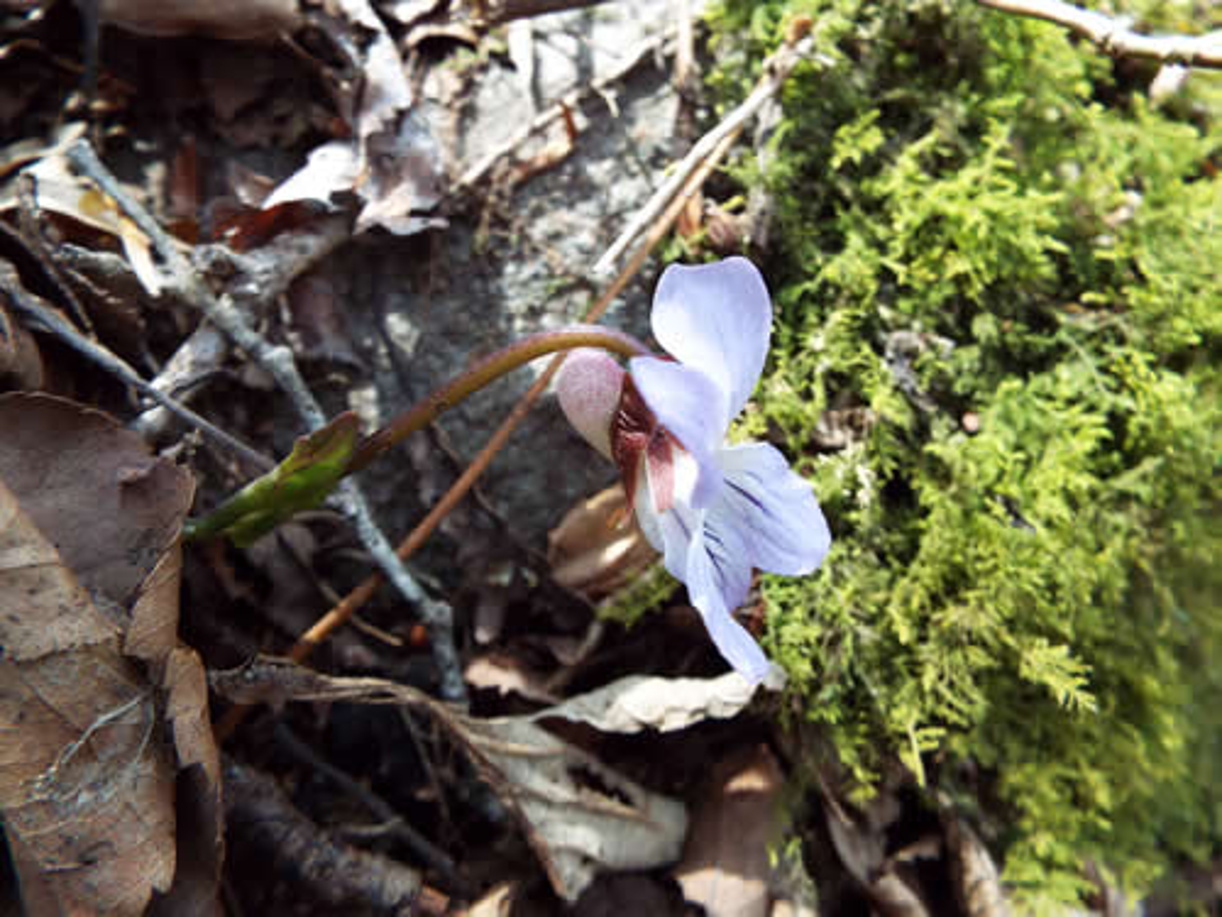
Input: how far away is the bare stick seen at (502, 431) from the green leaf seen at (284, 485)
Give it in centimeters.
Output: 1.4
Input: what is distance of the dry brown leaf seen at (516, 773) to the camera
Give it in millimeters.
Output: 59
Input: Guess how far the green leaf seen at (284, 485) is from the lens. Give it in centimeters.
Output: 5.3
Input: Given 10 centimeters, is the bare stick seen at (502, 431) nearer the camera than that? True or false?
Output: True.
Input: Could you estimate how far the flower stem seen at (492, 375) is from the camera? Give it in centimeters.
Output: 5.1
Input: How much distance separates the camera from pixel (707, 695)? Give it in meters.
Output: 0.061
